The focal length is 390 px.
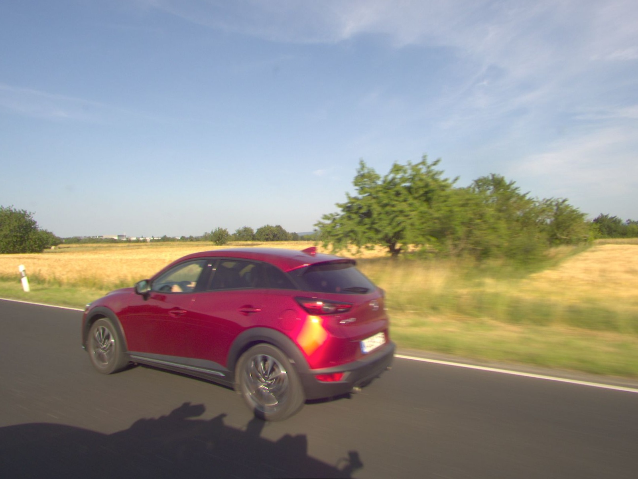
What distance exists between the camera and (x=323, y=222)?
20.7 metres

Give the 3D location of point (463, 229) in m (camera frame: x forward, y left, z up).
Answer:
(15.30, -5.58, 0.37)

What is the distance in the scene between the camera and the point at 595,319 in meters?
7.79

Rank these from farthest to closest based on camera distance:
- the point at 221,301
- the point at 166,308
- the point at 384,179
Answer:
the point at 384,179, the point at 166,308, the point at 221,301

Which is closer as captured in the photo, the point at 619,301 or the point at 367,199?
the point at 619,301

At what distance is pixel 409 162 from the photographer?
61.7ft

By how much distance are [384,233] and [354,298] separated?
15232mm

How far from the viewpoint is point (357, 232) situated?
64.4 ft

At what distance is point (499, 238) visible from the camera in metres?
17.3

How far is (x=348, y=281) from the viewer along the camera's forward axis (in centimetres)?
334

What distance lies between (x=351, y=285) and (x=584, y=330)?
21.6 feet

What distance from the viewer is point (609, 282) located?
1319cm

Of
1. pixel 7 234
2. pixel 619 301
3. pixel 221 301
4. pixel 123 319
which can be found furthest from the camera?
pixel 7 234

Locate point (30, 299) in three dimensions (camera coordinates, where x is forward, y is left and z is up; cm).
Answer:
(1144, 857, -173)

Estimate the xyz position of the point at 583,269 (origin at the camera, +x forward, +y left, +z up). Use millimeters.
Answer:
(15604, -10387, -1139)

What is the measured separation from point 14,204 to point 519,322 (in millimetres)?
73408

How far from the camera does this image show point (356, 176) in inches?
838

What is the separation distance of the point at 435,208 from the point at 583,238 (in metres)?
36.2

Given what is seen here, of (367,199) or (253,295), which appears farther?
(367,199)

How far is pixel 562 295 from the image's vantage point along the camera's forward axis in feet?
33.2

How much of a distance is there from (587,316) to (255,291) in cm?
743

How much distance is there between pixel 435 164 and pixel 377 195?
2.96 metres

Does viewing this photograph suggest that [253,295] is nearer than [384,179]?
Yes
